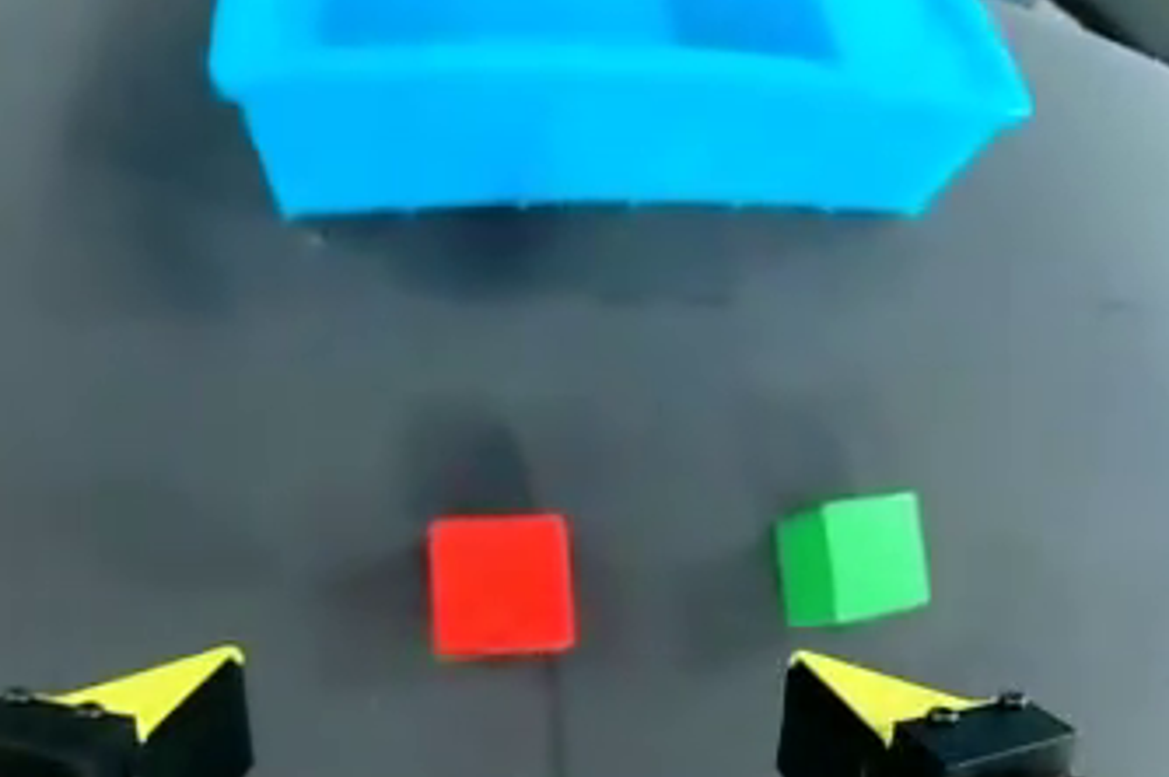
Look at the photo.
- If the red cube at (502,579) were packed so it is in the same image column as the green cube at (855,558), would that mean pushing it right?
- yes
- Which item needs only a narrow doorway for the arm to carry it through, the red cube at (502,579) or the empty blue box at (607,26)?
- the red cube
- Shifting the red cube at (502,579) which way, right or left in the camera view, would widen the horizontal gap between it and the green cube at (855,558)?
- left
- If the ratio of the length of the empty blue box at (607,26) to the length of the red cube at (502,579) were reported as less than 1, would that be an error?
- yes
